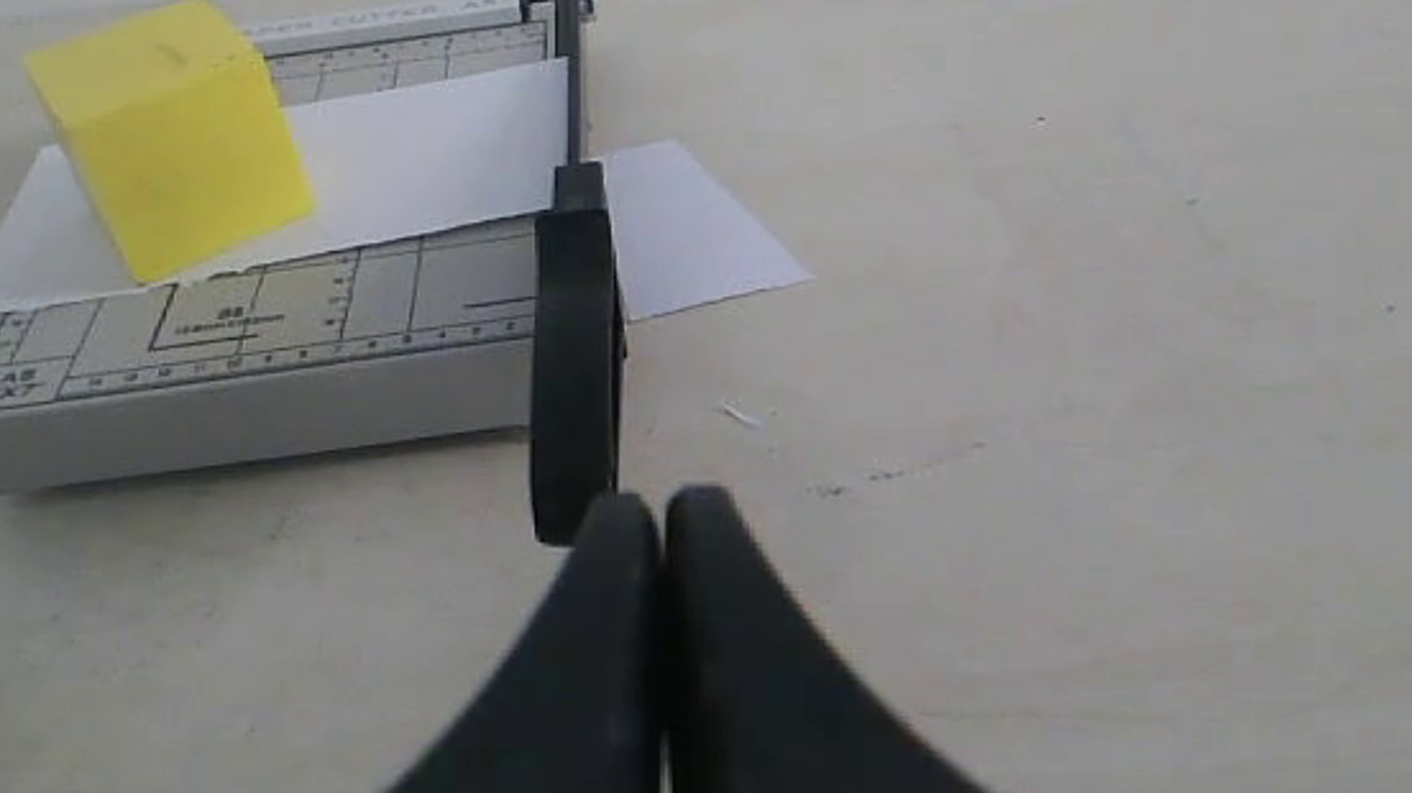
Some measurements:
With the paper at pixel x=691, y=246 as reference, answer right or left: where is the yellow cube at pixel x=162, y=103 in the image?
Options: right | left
left

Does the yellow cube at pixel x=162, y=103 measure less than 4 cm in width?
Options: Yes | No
No

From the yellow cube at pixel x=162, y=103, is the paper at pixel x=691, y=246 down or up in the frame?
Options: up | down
down

